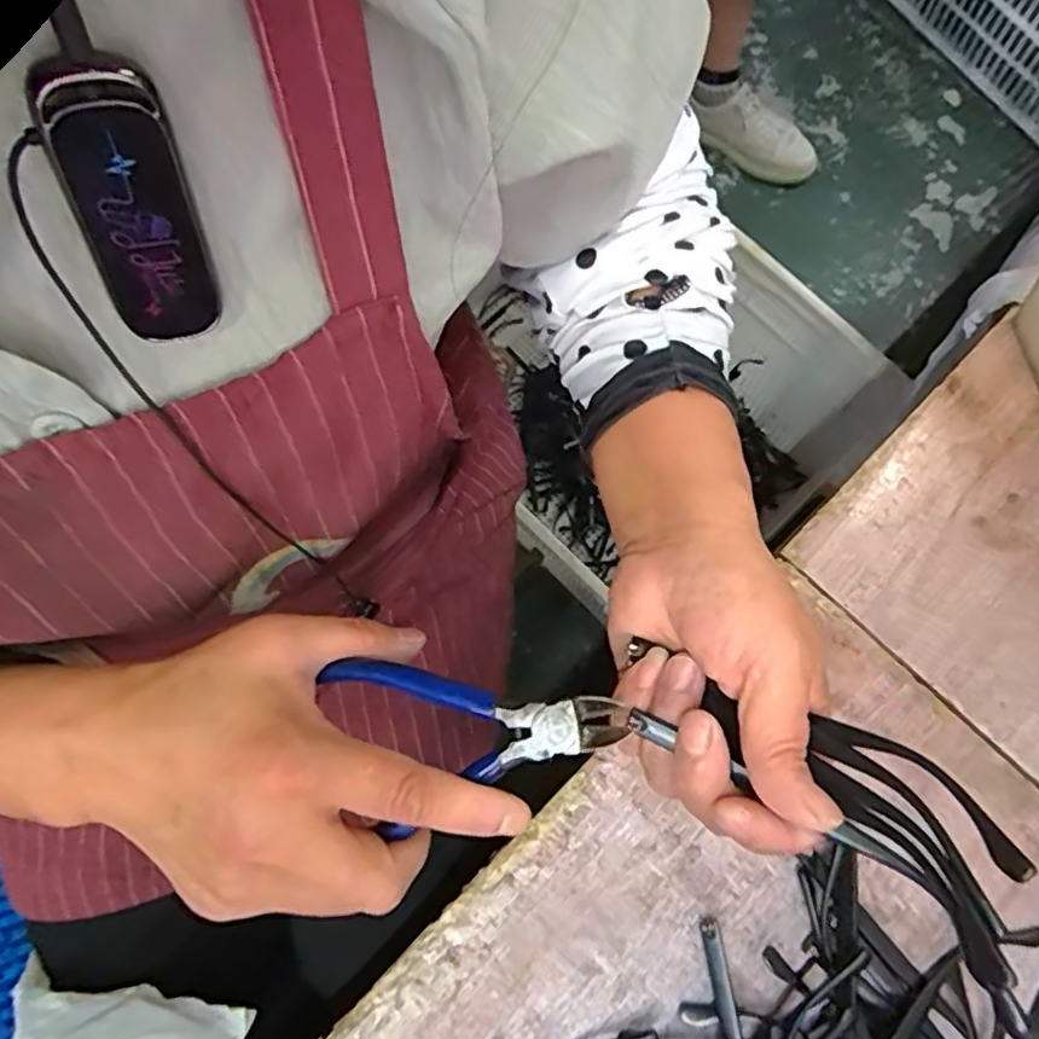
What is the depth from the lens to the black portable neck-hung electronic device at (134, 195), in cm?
17.7
